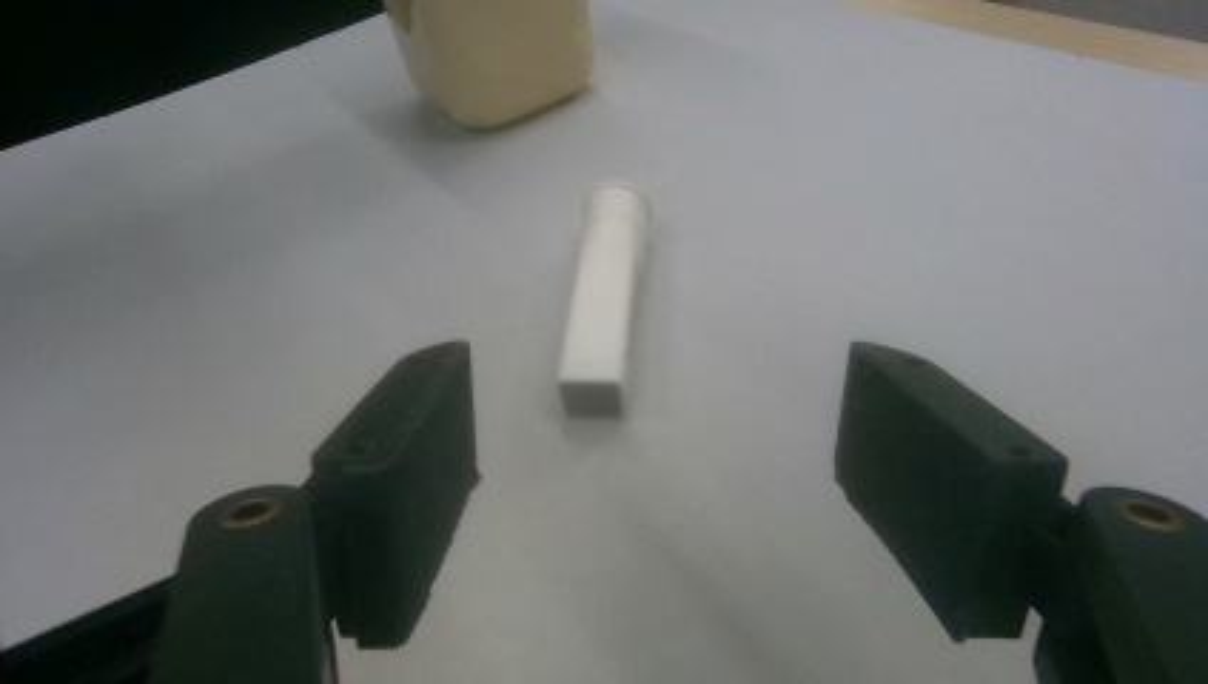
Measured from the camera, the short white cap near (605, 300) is 189 millimetres away.
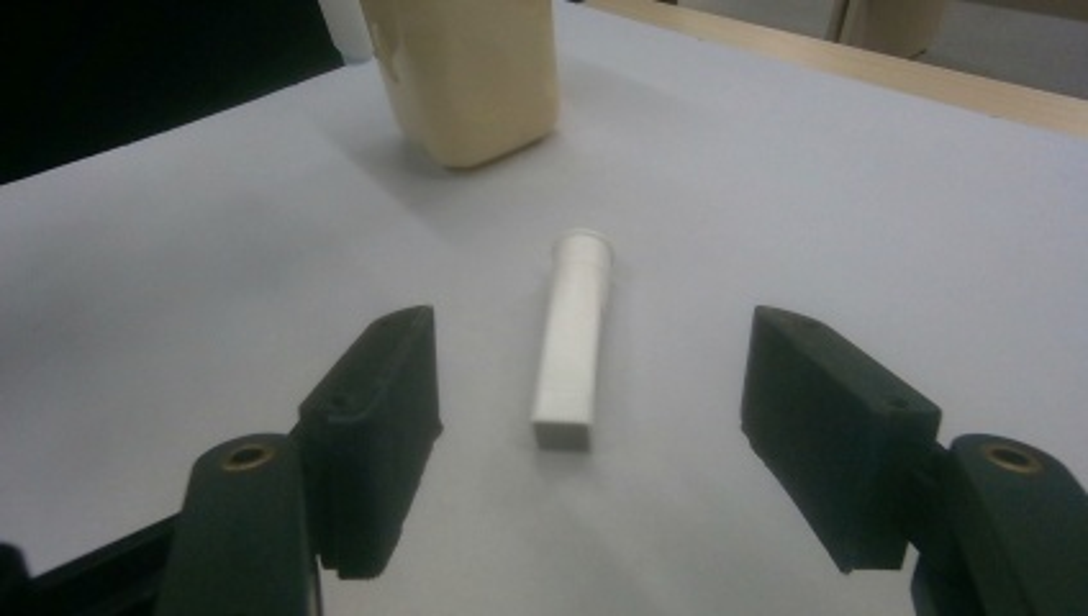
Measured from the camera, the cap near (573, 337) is 191 millimetres away.
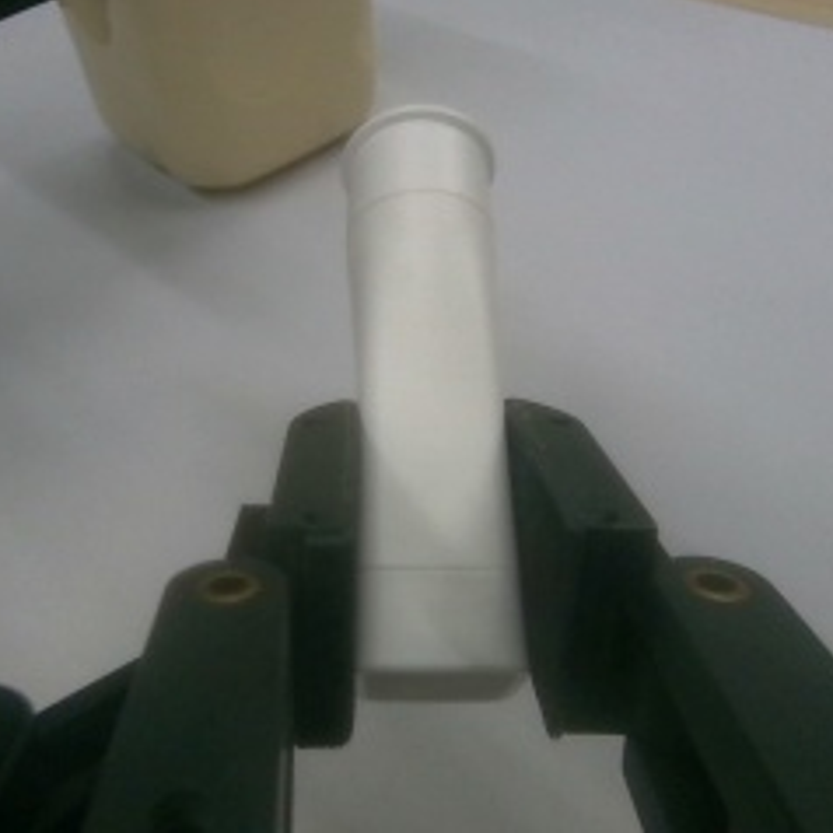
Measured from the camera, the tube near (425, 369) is 85 millimetres away.
